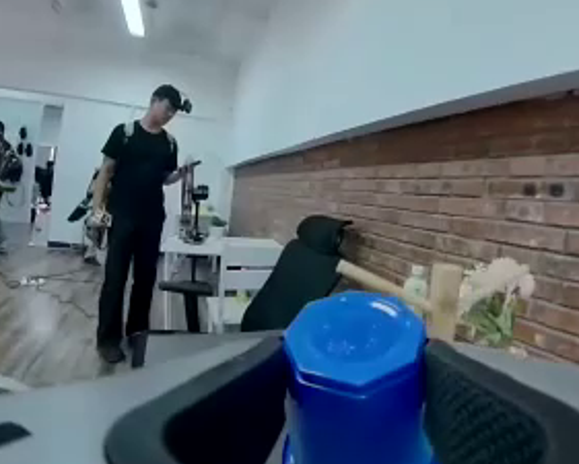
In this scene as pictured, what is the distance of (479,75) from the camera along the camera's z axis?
0.61 meters

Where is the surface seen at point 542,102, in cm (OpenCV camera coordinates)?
(61.9, -31.1, 56.4)

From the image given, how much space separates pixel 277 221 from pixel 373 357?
8.163 feet

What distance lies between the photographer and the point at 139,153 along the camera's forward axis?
1800mm

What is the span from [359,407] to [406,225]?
3.492 ft

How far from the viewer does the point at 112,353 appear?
1891 millimetres

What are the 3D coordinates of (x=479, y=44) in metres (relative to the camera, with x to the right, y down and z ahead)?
(0.469, -0.472, 0.602)

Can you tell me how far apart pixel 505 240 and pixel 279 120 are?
188.7 centimetres

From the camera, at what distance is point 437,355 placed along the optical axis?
8.9 cm

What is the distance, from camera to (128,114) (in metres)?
4.36

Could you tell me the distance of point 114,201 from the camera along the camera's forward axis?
1854mm

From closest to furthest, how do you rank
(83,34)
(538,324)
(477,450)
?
(477,450) → (538,324) → (83,34)

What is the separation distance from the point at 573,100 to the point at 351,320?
800 millimetres

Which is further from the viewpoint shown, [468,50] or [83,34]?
[83,34]

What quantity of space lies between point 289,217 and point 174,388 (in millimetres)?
2217

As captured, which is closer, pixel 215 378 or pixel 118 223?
pixel 215 378

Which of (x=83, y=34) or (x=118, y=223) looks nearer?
(x=118, y=223)

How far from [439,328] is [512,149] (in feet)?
2.37

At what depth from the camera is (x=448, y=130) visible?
2.886 feet

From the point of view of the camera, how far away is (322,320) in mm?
107

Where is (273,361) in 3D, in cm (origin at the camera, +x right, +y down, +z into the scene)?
(-0.6, 4.2, 10.0)

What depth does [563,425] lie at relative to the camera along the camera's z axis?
0.150 ft

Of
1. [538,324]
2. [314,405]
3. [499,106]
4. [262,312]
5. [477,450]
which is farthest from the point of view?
[262,312]
